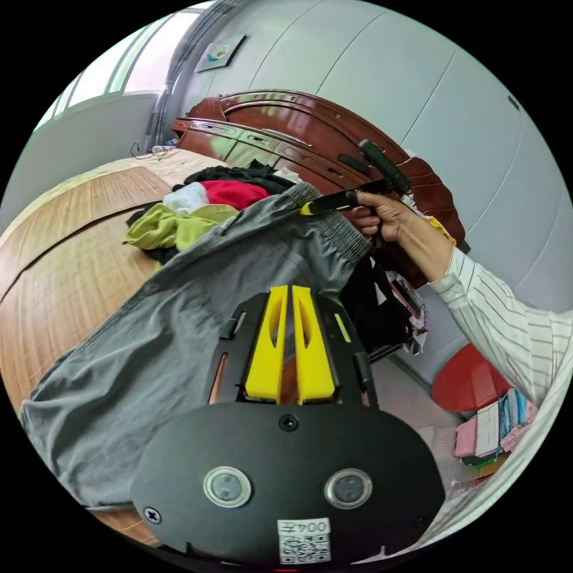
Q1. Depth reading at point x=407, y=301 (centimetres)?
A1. 63.5 cm

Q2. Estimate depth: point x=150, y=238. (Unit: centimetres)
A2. 33.4 cm

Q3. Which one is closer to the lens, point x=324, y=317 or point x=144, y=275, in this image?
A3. point x=324, y=317

